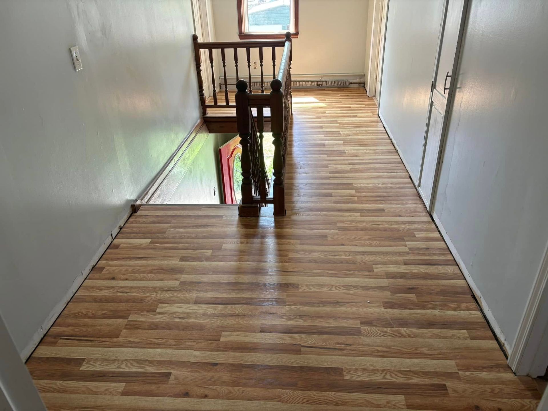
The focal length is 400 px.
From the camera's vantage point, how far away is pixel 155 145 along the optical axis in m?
3.68

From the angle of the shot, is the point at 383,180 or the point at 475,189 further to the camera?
the point at 383,180

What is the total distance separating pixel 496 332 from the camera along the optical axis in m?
1.98

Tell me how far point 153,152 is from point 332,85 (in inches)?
177

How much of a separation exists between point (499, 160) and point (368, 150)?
8.06ft

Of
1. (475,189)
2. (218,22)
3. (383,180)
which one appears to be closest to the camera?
(475,189)

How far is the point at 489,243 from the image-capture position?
6.90ft

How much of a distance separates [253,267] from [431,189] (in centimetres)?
153

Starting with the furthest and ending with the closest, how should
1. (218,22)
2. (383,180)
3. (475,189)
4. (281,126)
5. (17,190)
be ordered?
(218,22) > (383,180) > (281,126) > (475,189) > (17,190)

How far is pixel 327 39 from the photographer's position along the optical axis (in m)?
6.82

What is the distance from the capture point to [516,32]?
1.90 meters

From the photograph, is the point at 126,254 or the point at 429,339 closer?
the point at 429,339

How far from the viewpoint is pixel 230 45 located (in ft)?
15.4

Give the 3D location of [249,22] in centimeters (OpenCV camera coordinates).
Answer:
(-41, -305, 670)

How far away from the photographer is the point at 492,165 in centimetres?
210

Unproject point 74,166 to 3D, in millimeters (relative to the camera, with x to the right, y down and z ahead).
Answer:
(-1183, -231, 2377)

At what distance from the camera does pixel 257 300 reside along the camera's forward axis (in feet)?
7.36

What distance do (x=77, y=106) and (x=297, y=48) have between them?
518cm

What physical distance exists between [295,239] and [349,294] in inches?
25.7

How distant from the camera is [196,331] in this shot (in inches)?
80.7

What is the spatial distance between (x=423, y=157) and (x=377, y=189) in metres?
0.46

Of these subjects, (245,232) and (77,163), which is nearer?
(77,163)

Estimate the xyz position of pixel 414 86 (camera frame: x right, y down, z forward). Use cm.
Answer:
(131, -110, 373)
